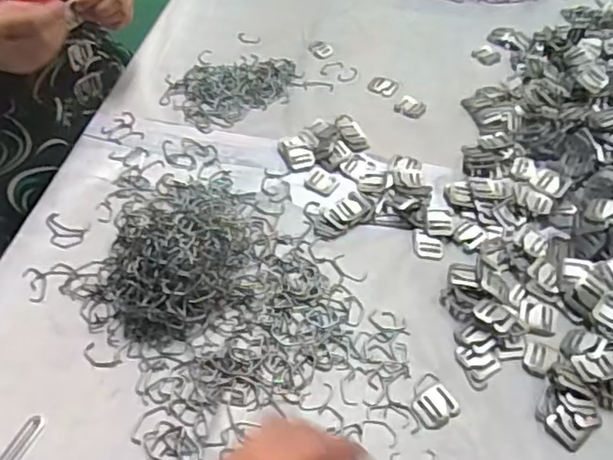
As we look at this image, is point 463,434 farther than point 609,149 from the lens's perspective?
No

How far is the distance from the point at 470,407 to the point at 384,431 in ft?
0.249

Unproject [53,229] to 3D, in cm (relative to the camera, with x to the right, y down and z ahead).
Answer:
(-26.0, 0.0, 62.0)

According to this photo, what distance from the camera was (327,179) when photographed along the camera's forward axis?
0.670m

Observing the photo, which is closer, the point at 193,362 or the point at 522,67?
the point at 193,362

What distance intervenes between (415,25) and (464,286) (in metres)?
0.478

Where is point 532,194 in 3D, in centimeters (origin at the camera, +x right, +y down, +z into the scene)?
(23.8, -3.7, 63.4)

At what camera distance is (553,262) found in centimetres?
58.5

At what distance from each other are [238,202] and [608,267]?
372mm

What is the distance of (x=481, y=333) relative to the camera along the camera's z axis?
0.537 meters

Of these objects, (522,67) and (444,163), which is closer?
(444,163)

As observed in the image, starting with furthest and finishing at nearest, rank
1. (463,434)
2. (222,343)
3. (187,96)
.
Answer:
(187,96), (222,343), (463,434)

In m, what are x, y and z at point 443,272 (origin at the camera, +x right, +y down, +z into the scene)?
(0.134, 0.042, 0.588)

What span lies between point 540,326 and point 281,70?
469 millimetres

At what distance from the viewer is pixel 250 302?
1.836 feet

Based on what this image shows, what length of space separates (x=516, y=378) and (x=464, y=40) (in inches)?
21.06

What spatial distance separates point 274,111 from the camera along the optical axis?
29.81 inches

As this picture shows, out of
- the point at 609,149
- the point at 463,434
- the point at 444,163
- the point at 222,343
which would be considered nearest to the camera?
the point at 463,434

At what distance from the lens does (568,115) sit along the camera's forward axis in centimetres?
68.7

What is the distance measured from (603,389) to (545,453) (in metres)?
0.077

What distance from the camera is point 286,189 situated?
663mm

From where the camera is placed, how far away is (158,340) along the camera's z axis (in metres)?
0.536

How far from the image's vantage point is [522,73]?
781 millimetres
